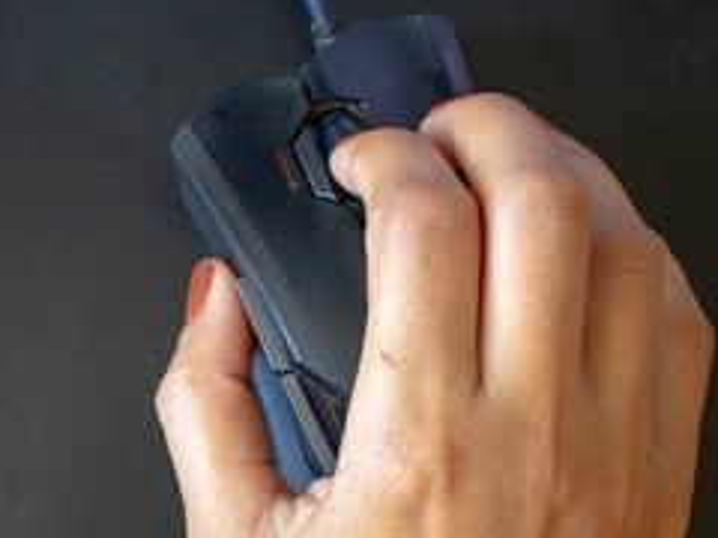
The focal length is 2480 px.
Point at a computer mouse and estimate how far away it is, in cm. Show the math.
Location: (306, 213)
Edge pixels: (282, 476), (336, 28)
Size in pixels = sqrt((336 - 282)^2 + (476 - 28)^2) = 451 px
Real size: about 9.1 cm
Depth = focal length * real size / size in pixels = 2480 * 9.1 / 451 = 50.0 cm
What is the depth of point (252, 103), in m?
0.510
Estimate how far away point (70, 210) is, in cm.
52.8
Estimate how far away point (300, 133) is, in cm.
50.3
